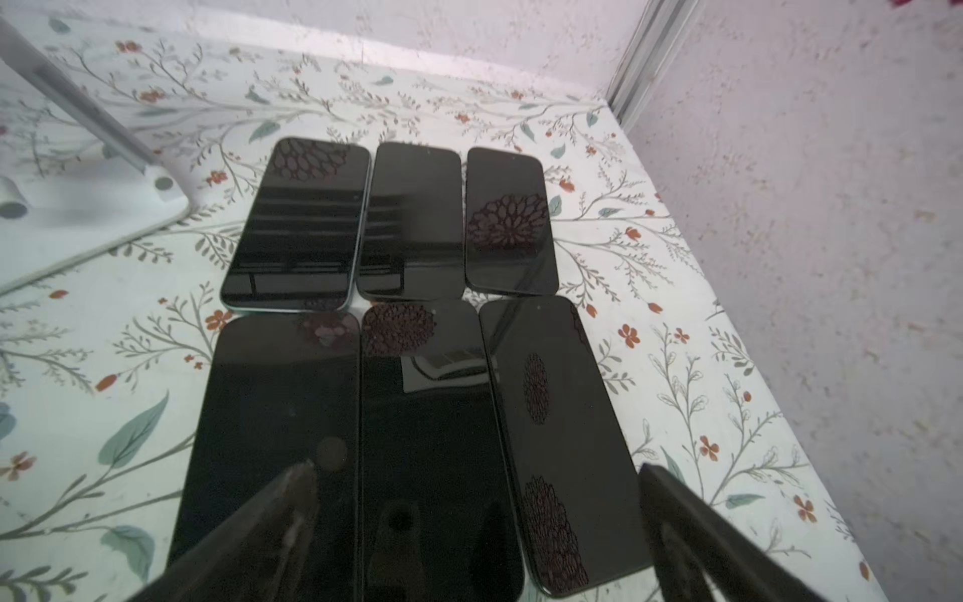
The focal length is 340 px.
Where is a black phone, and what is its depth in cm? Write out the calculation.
Pixel: (413, 249)
Edges: (365, 221), (462, 221)
Span in pixels = 462 - 365 = 97 px
Real span ~ 7.2 cm
Depth = focal length * real span / span in pixels = 340 * 7.2 / 97 = 25.2 cm
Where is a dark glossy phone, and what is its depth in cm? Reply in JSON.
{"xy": [573, 469], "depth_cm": 18.1}
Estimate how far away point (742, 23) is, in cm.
32.7
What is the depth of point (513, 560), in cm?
15.5
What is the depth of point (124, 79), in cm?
27.5
